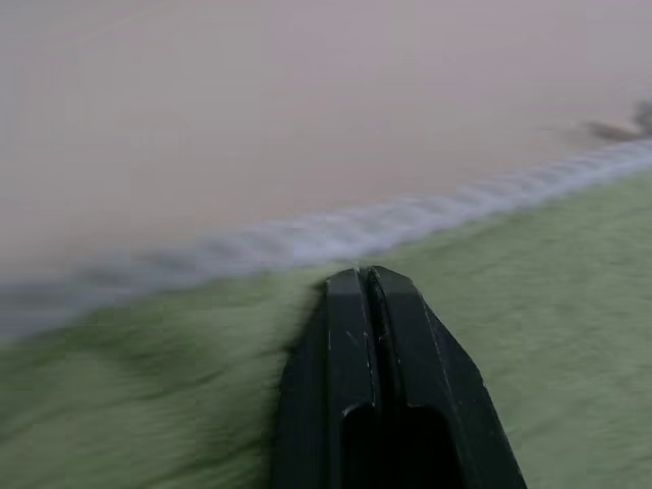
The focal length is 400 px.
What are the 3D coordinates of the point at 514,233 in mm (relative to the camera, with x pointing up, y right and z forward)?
(4, 54, 114)

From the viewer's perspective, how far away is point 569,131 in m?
0.146

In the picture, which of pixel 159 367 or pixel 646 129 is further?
pixel 646 129

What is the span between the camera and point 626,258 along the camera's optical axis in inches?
4.68

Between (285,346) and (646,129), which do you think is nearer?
(285,346)

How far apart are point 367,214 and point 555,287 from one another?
55mm

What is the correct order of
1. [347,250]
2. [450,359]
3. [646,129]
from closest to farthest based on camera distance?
[450,359], [347,250], [646,129]

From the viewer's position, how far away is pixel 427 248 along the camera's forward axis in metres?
0.106

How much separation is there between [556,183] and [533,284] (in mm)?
34

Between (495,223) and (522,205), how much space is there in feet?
0.039

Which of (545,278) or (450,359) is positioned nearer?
(450,359)

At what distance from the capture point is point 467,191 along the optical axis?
0.112 meters

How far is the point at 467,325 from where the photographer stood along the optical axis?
0.097 metres

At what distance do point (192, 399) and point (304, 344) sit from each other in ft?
0.077

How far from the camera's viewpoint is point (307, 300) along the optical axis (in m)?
0.089

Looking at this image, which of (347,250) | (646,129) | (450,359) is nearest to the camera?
(450,359)

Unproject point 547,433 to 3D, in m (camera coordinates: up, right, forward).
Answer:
(-0.040, 0.047, 0.085)

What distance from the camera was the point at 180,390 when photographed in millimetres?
73

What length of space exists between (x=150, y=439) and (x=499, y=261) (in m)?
0.092

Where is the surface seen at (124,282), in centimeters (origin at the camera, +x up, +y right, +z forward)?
(-0.7, -3.9, 7.8)

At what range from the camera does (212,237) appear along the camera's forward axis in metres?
0.087

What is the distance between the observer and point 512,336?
98 millimetres

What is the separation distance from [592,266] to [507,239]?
0.027 meters
